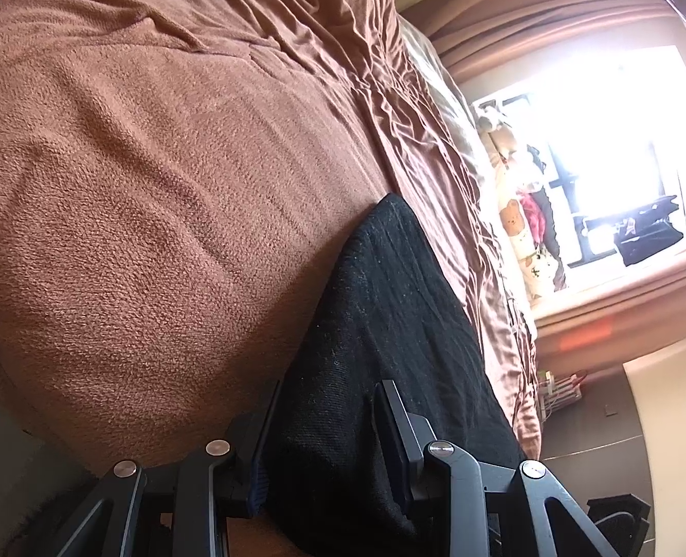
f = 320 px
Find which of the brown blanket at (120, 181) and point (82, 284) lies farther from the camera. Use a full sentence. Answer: Comparing point (82, 284) and the brown blanket at (120, 181), the more distant object is the brown blanket at (120, 181).
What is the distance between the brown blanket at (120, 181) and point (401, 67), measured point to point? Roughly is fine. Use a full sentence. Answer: A straight line from the brown blanket at (120, 181) to point (401, 67) would be 0.88 meters long.
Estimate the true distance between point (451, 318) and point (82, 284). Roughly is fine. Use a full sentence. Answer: The distance separating point (451, 318) and point (82, 284) is roughly 0.31 meters.
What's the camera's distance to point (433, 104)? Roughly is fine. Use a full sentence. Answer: By my estimate, point (433, 104) is 0.83 meters from the camera.
